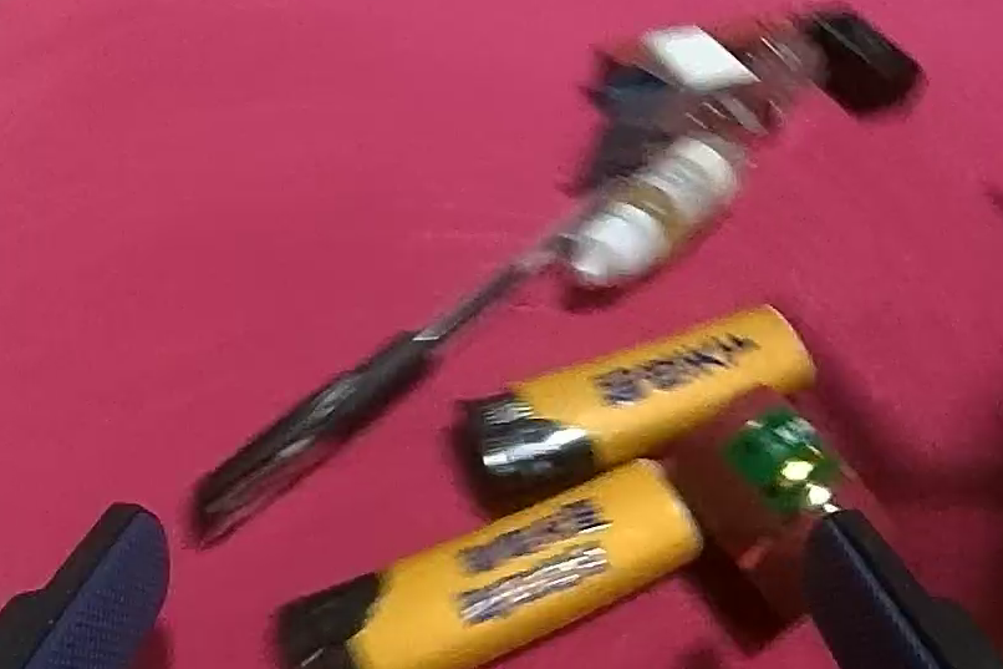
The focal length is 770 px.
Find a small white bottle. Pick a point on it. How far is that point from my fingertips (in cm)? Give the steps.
Where the fingertips would meet: pixel (481, 511), depth ~ 13.1 cm
Small white bottle: pixel (691, 181), depth ~ 19.0 cm
Forward = object depth - fingertip depth = 19.0 - 13.1 = 5.9 cm
Right of the fingertips ~ 5.4 cm
Down from the fingertips ~ -6.8 cm
Total distance = sqrt(forward**2 + right**2 + down**2) = sqrt(5.9**2 + 5.4**2 + (-6.8)**2) = 10.5 cm
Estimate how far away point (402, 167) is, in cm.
22.0
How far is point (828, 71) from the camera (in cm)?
25.4
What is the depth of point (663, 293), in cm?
19.1
